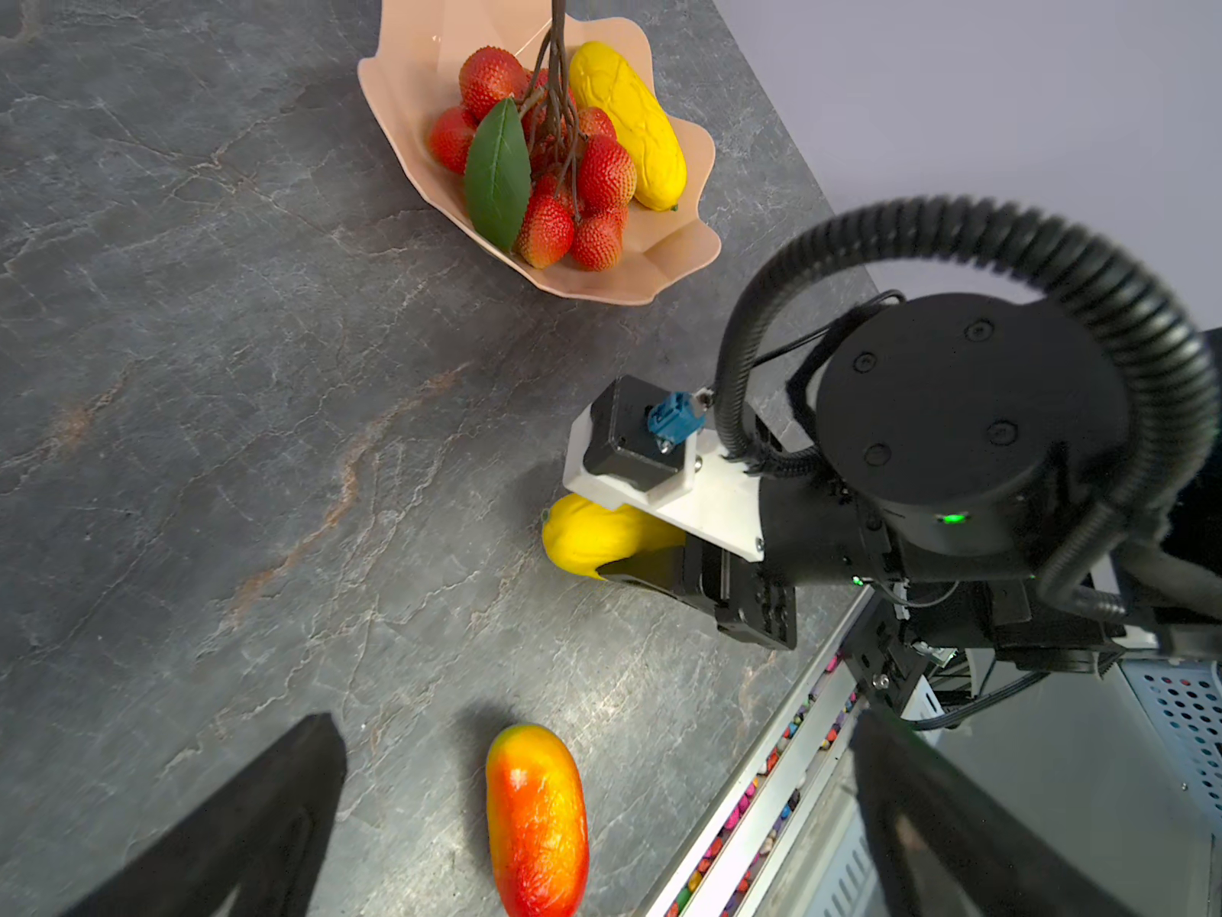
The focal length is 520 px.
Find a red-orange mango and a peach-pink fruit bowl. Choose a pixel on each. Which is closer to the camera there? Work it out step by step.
Red-orange mango: pixel (538, 818), depth ≈ 23.4 cm
Peach-pink fruit bowl: pixel (400, 86), depth ≈ 30.6 cm
Depths: 23.4 < 30.6
Closer: red-orange mango
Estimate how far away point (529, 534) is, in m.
0.314
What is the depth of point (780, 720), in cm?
36.6
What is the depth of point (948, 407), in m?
0.134
